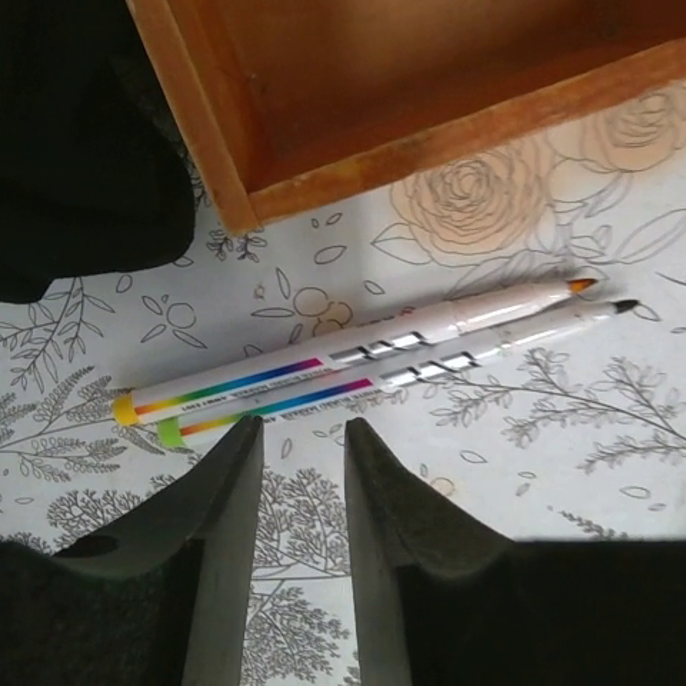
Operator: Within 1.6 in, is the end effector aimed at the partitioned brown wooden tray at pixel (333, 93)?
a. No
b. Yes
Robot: a.
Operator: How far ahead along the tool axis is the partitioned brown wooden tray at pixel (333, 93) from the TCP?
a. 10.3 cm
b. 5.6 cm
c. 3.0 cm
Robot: b.
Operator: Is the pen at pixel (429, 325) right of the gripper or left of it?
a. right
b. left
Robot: a.
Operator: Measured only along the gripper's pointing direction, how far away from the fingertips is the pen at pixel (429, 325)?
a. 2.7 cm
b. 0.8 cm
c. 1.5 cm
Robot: a.
